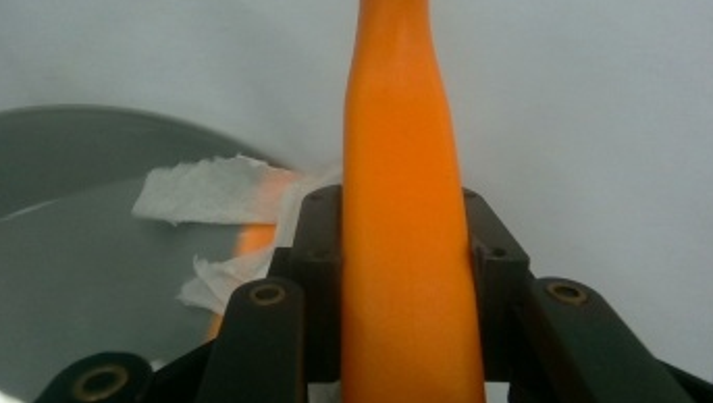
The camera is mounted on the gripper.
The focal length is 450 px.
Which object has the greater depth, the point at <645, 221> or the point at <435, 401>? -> point at <645, 221>
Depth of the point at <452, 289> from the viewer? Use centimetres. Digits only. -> 7.7
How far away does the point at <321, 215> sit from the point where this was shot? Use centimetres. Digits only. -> 9.4
